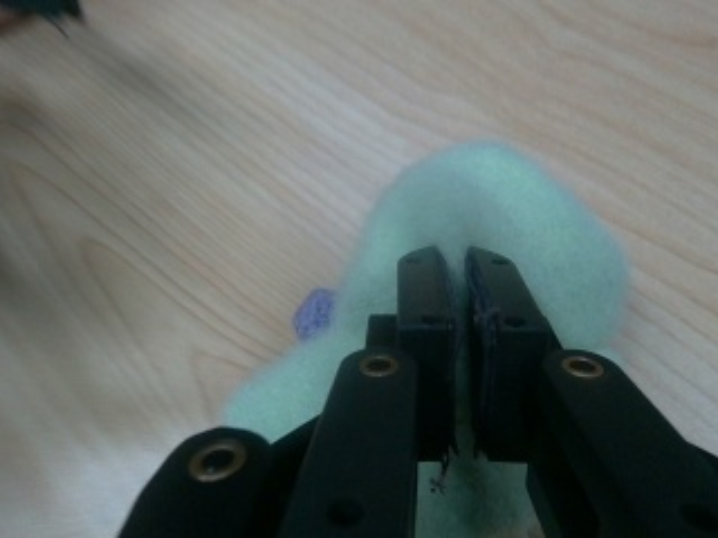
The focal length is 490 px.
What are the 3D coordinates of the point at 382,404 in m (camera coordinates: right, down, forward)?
(0.003, 0.017, 0.062)

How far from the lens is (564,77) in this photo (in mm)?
184

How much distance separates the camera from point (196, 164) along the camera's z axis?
0.592ft

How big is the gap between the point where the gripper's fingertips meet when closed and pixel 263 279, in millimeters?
68

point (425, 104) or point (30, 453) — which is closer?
point (30, 453)

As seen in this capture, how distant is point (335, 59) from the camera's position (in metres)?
0.20

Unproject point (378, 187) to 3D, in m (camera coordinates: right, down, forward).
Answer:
(0.007, -0.028, 0.169)

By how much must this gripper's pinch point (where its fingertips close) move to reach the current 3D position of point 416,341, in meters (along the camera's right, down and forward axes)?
(-0.010, 0.005, -0.038)

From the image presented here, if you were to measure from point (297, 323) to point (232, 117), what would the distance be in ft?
0.29

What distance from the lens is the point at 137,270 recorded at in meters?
0.16

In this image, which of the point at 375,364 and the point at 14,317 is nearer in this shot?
the point at 375,364

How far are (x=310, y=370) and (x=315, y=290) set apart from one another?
5.9cm

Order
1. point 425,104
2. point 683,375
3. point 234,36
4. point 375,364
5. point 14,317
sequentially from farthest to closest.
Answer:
point 234,36 → point 425,104 → point 14,317 → point 683,375 → point 375,364

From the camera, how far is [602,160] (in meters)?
0.17

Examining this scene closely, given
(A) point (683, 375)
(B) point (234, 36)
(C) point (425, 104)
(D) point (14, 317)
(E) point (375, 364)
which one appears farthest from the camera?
(B) point (234, 36)

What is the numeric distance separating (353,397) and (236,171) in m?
0.13

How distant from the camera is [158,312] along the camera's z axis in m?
0.16

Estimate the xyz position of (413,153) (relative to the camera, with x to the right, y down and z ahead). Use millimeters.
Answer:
(20, -41, 174)

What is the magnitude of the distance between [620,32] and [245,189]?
165 millimetres

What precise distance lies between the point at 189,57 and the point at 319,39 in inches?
2.11

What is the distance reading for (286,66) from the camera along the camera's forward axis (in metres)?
0.20

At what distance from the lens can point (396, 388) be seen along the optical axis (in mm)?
65

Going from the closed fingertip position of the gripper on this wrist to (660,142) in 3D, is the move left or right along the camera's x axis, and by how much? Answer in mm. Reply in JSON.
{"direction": "right", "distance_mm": 90}

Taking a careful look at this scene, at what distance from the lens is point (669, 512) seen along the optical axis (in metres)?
0.04

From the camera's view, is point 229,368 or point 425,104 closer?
point 229,368

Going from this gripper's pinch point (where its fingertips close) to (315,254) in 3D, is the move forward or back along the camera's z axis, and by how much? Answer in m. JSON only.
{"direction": "forward", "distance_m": 0.049}

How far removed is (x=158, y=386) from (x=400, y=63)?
146 mm
